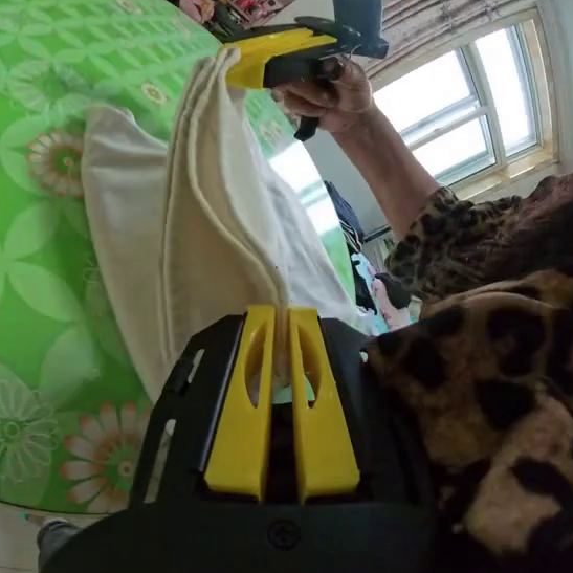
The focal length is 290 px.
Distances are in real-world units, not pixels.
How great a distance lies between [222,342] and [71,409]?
143mm

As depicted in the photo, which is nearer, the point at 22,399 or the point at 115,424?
the point at 22,399

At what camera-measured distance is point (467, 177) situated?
2.866m

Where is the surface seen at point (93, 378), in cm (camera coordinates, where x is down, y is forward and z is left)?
(6.3, 17.2, 13.5)

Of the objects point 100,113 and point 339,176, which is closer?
point 100,113

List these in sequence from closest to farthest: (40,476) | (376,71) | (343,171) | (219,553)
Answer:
(219,553) → (40,476) → (376,71) → (343,171)

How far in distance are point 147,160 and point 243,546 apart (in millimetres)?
311

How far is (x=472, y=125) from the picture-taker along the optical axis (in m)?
2.436

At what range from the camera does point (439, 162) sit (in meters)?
2.857

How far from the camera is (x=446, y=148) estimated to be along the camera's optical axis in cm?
269.9

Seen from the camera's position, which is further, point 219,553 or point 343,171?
point 343,171

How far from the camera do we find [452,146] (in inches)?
105.25

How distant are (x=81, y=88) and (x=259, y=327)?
14.35 inches

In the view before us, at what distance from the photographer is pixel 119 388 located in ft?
0.608

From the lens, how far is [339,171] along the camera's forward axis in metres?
2.643

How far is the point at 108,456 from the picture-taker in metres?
0.155

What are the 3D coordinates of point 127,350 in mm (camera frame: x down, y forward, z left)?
(48, 203, 123)

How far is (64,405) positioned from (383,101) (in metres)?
2.991

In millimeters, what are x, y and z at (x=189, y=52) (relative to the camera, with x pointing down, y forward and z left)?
(-524, 516, 206)

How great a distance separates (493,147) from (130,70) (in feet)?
11.486

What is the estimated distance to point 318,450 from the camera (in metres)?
0.065

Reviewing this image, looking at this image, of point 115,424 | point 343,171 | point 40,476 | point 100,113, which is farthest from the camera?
point 343,171
